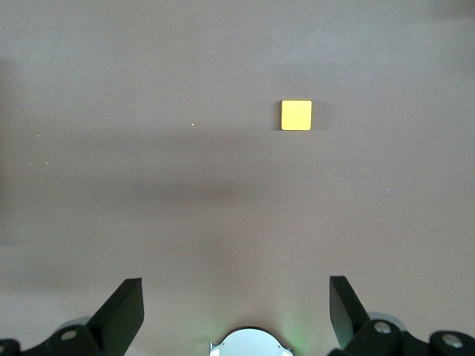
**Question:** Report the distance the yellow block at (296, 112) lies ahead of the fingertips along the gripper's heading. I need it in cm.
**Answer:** 39 cm ahead.

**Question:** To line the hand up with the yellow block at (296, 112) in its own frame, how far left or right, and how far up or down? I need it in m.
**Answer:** You'd move 0.08 m to the right and 0.11 m up.

